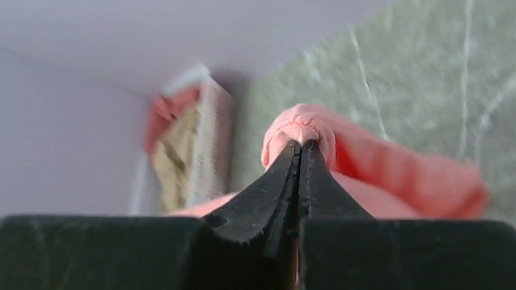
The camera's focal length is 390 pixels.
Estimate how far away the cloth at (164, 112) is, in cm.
104.0
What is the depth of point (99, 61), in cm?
87.1
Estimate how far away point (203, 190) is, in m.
0.804
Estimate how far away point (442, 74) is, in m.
0.575
